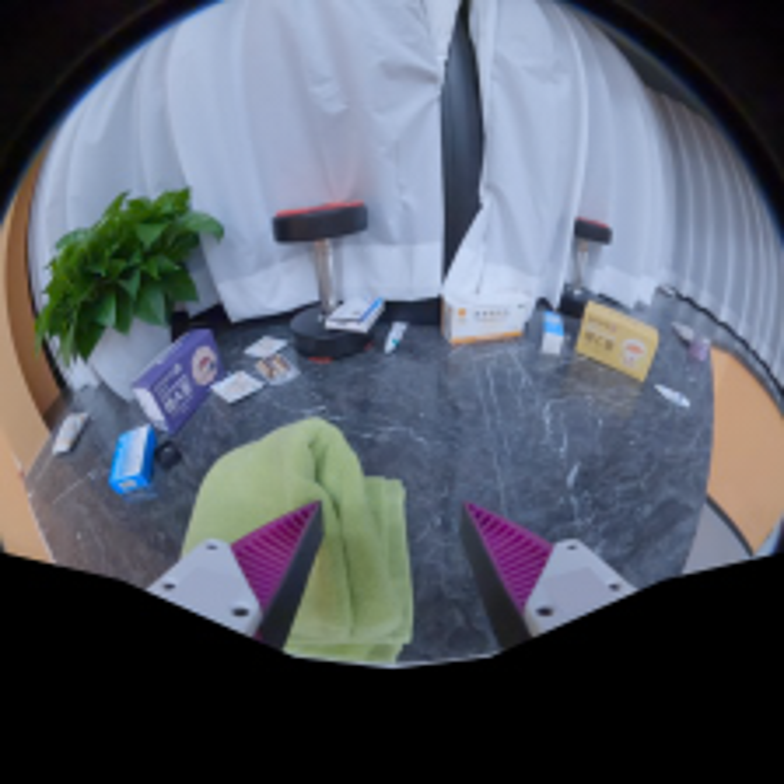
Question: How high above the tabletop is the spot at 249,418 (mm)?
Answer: It's 0 millimetres up.

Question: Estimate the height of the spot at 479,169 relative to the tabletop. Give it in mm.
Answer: It's 332 millimetres up.

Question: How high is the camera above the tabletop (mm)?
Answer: It's 280 millimetres up.

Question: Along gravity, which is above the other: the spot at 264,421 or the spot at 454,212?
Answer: The spot at 454,212 is higher.

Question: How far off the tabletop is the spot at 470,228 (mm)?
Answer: Its height is 208 millimetres.

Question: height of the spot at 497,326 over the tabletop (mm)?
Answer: Its height is 28 millimetres.

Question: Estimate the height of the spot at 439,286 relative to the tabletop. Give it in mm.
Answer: It's 93 millimetres up.

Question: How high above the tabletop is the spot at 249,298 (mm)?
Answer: Its height is 92 millimetres.

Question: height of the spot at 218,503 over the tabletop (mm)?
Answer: It's 57 millimetres up.

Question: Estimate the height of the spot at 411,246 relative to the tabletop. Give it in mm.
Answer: It's 172 millimetres up.

